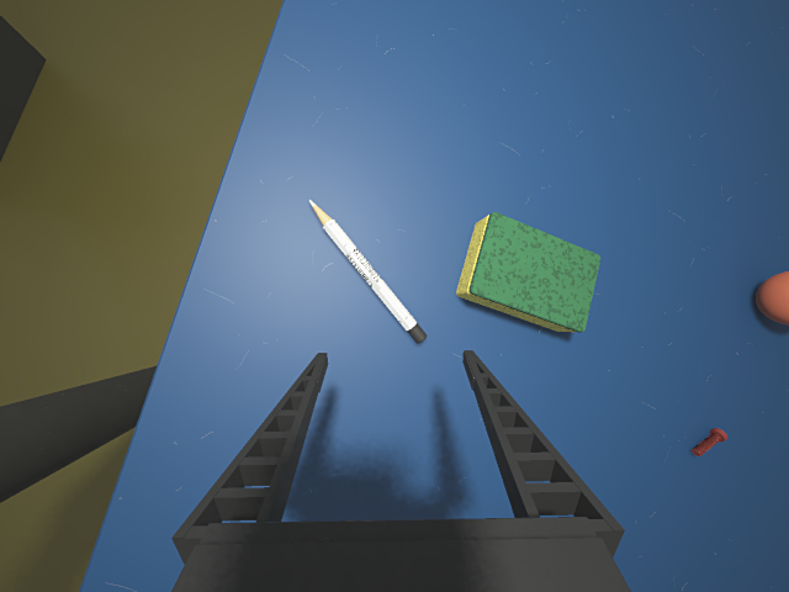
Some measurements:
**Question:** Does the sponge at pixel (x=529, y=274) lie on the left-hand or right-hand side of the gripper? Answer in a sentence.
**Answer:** Horizontally, the sponge at pixel (x=529, y=274) is offset from the gripper to the right.

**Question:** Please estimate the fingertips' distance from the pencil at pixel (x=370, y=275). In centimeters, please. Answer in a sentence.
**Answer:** Measured at the fingertips, my distance to the pencil at pixel (x=370, y=275) is 10.7 centimetres.

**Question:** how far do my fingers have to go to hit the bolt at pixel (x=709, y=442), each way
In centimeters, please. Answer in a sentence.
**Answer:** From the current fingertip position, the bolt at pixel (x=709, y=442) is reached by moving 30.9 centimetres to the right, 16.6 centimetres down and 9.5 centimetres forward.

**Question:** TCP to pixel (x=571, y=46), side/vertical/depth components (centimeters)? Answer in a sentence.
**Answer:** Seen from the gripper's frame, the fingertips reach pixel (x=571, y=46) by moving 18.2 centimetres to the right, 19.2 centimetres up and 26.9 centimetres forward.

